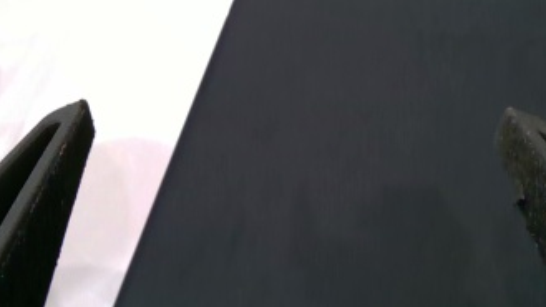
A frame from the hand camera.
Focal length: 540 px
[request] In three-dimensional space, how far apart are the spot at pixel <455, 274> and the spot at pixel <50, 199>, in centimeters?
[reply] About 34.9 cm.
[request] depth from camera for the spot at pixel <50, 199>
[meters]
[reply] About 0.097 m.
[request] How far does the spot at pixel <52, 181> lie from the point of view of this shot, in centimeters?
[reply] About 9.8 cm.
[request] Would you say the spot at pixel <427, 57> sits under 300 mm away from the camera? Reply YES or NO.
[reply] NO.
